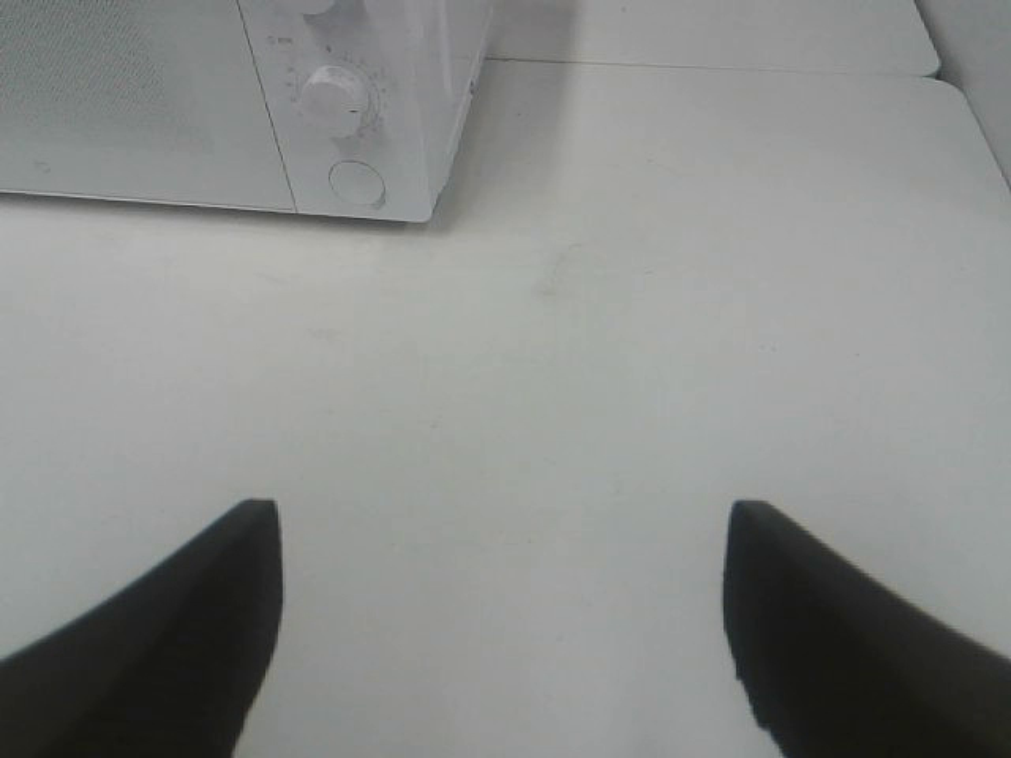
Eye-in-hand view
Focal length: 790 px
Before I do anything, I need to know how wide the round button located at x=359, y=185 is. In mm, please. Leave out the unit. 37
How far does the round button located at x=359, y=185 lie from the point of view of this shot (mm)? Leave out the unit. 511
